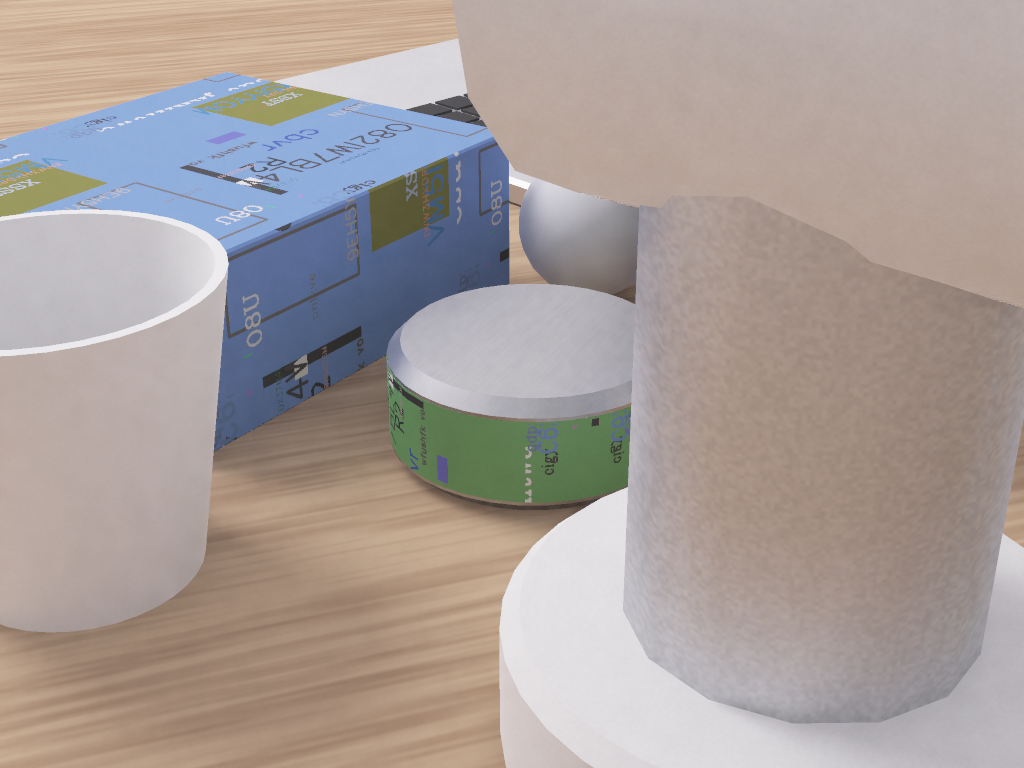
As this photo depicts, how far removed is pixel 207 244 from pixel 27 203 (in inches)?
4.54

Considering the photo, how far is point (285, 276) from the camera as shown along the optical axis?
1.420ft

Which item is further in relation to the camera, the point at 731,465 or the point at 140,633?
the point at 140,633

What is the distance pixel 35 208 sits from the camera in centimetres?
44.1

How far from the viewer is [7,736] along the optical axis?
0.317 m

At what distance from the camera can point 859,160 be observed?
0.205m

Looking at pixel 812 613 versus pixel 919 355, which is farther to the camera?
pixel 812 613

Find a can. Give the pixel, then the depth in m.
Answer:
(515,395), 0.385 m

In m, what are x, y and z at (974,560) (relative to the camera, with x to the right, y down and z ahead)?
(0.084, 0.032, 0.262)

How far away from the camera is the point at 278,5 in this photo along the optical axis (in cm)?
95.5

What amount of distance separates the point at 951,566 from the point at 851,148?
9.0 centimetres

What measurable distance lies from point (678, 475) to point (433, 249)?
0.803ft

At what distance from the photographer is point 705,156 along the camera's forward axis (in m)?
0.224

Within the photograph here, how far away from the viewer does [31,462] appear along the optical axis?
319 millimetres

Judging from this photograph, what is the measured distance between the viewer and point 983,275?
21.2 cm

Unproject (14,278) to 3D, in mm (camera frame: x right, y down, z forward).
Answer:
(-130, -28, 378)

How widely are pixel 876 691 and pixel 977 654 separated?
0.103ft

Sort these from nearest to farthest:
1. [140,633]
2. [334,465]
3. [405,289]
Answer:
[140,633] → [334,465] → [405,289]
